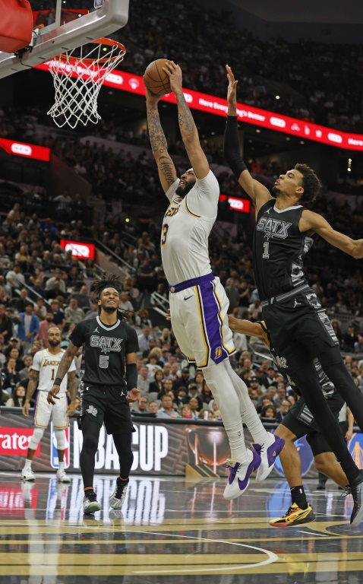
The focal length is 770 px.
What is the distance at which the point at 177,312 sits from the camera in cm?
639

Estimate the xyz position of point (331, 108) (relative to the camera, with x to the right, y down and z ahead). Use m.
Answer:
(7.75, -9.47, 39.69)

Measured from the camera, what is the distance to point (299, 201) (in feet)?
21.8

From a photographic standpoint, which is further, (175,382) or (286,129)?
(286,129)

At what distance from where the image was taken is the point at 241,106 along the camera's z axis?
33.7 metres

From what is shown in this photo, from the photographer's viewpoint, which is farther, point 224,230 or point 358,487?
point 224,230

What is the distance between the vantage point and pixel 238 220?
3681 cm

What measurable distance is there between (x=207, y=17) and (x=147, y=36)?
610cm

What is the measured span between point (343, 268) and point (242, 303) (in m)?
11.1

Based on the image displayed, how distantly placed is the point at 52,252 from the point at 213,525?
1700cm

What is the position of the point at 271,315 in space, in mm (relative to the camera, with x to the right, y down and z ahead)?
(726, 193, 6199)

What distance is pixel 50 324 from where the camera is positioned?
1733cm

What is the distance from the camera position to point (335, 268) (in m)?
34.6

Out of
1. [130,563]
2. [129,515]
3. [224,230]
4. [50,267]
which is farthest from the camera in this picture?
[224,230]

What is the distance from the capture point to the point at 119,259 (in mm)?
26109

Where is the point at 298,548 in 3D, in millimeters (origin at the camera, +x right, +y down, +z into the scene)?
(875, 1925, 5770)

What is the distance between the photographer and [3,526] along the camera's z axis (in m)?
6.14

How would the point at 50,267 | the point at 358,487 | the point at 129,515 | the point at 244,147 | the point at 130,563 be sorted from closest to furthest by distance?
the point at 130,563, the point at 358,487, the point at 129,515, the point at 50,267, the point at 244,147

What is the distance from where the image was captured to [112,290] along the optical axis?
861cm

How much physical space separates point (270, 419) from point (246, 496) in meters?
5.23

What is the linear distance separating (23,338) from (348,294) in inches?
708

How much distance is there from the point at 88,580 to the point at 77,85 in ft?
23.5

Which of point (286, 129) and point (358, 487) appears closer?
point (358, 487)
